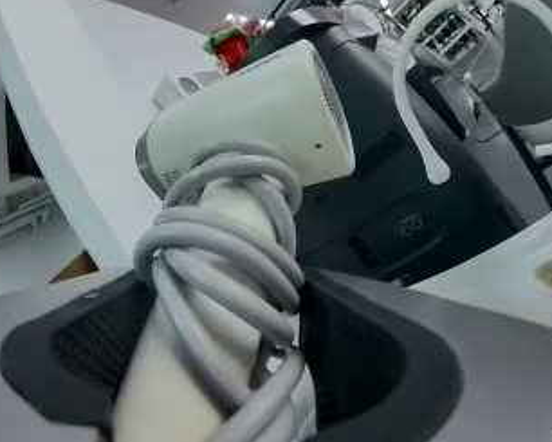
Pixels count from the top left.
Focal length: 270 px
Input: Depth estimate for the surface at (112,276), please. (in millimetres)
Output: 82 mm
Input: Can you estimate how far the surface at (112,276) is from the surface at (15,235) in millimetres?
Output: 4591 mm
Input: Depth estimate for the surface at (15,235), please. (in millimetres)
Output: 2930 mm
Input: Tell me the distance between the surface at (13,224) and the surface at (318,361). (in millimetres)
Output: 4398 mm
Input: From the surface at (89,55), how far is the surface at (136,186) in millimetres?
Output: 449 mm
